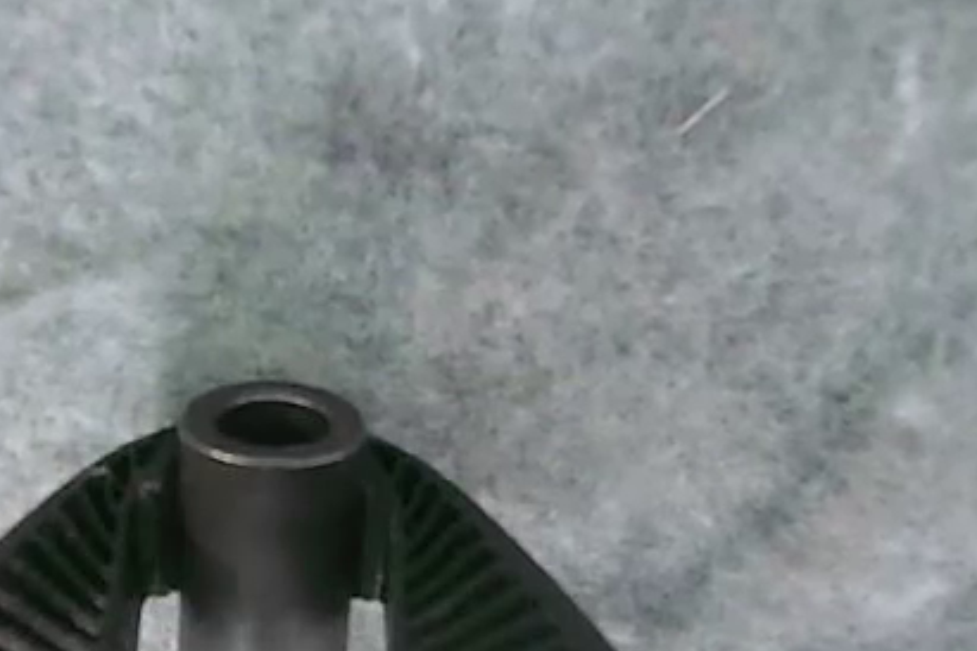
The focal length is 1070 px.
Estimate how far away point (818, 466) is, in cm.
12.1
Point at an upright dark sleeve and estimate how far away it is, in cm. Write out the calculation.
Pixel: (269, 602)
Edge pixels: (181, 566), (359, 575)
Span in the image = sqrt((359 - 181)^2 + (575 - 566)^2) = 178 px
Actual span ≈ 1.8 cm
Distance = focal length * actual span / span in the image = 1070 * 1.8 / 178 = 10.8 cm
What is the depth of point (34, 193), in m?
0.113
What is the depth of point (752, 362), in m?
0.117
